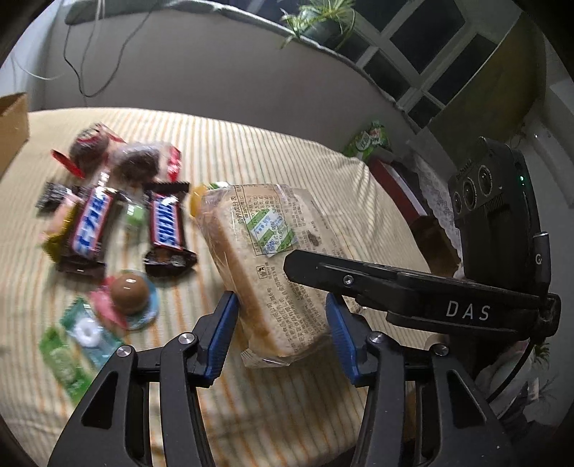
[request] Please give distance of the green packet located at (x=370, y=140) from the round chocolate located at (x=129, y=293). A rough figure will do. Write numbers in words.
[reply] Ninety-five centimetres.
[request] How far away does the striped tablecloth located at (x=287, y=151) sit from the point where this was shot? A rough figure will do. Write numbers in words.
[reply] Thirty-two centimetres.
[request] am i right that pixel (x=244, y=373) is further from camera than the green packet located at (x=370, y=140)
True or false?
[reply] False.
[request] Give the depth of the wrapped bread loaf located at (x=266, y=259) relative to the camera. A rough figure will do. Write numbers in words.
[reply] Twelve centimetres.
